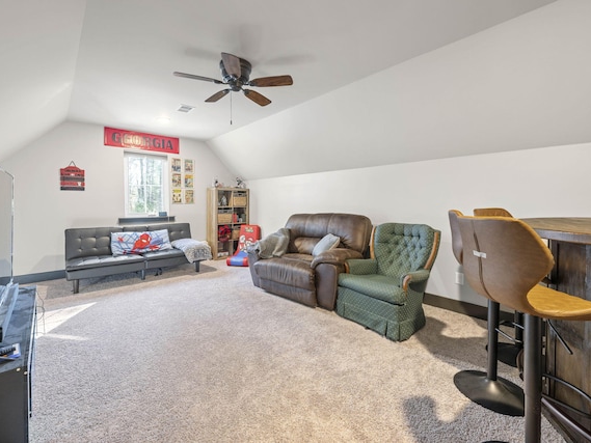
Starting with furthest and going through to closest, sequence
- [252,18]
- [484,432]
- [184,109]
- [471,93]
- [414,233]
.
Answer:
[184,109], [414,233], [471,93], [252,18], [484,432]

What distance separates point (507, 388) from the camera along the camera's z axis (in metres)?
1.81

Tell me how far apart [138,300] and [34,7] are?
3019 millimetres

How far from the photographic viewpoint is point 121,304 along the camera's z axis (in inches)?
132

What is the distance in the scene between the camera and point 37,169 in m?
4.24

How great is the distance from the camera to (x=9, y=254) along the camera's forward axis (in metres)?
2.29

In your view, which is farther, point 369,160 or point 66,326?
point 369,160

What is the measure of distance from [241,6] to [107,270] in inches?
151

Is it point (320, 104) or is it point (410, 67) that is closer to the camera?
point (410, 67)

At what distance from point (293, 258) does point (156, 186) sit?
3.52 m

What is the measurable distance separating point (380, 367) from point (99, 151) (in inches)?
215

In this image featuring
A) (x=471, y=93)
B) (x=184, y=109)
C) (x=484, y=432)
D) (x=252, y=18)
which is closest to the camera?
(x=484, y=432)

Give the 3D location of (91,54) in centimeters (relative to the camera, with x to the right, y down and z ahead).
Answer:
(-194, -159, 256)

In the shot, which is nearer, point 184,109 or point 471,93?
point 471,93

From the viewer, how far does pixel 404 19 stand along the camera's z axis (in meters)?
2.09

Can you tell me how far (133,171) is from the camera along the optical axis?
5276 millimetres

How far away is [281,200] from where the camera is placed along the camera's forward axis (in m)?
5.73

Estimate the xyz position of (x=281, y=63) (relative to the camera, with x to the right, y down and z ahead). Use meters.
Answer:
(-0.14, -1.59, 2.77)

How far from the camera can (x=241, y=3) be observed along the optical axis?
6.38ft

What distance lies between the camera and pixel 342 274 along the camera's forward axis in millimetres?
3142

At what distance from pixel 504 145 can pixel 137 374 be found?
3.94 meters

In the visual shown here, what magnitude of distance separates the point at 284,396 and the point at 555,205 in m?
2.96

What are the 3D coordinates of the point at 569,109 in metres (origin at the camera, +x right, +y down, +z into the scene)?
(2.31, -0.95, 2.41)
